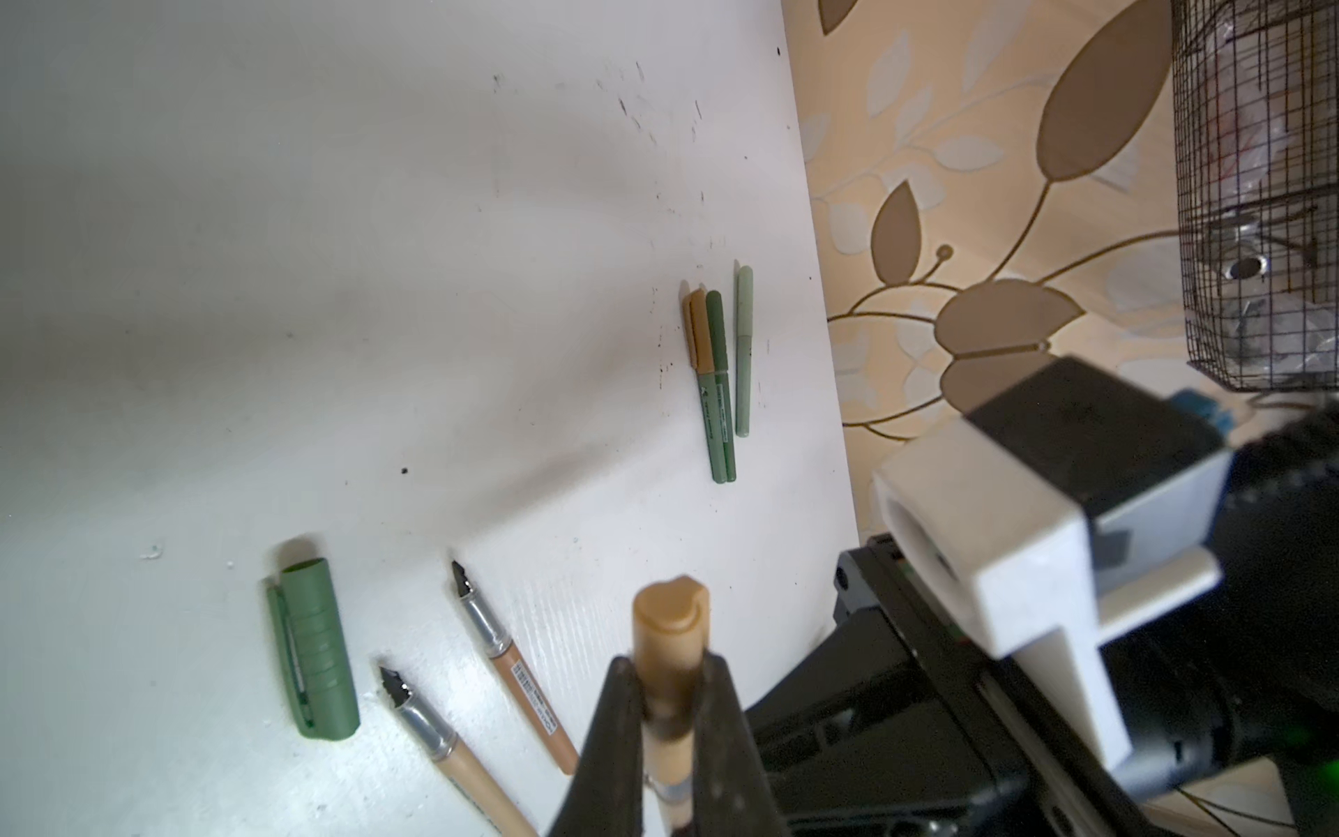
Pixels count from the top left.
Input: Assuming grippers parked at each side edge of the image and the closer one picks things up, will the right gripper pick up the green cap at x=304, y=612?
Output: No.
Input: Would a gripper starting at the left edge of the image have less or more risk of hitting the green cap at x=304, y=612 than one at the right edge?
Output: More.
